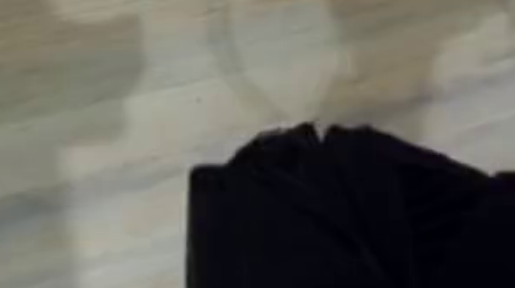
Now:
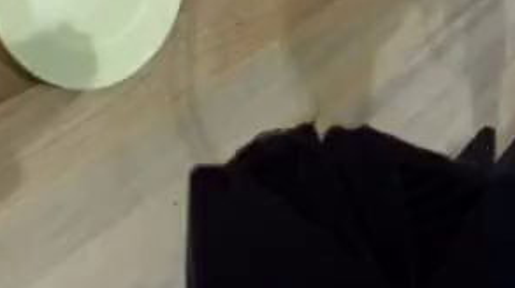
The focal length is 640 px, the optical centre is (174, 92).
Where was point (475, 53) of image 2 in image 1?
out of view
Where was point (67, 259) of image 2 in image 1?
[95, 104]
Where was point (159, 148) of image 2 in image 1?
[189, 47]
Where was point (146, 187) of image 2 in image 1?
[173, 75]
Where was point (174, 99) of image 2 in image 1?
[209, 12]
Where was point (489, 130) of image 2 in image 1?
out of view
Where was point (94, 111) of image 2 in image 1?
out of view
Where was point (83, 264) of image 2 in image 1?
[107, 115]
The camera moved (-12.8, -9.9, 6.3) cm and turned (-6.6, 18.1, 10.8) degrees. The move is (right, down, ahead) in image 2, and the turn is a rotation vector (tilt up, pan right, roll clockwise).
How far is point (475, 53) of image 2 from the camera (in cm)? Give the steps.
In image 1: out of view, so can't triangulate
Depth by eye ≈ 65.7 cm
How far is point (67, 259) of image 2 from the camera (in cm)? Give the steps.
In image 1: (95, 104)
Lens distortion: small
Corrected for the turn = (95, 104) rotated by (6.6, -18.1, -10.8) degrees = (-129, 64)
Parallax in x = -129 - 67 = -196 px
Pixels from centre = -129 - 174 = -303 px
Depth = (focal length * move right - pixels from centre * move ahead) / parallax = (640 * (-12.8) - (-303) * 6.3) / (-196) = (-8192 - (-1908.9)) / (-196) = -6283.1 / (-196) = 32.1 cm
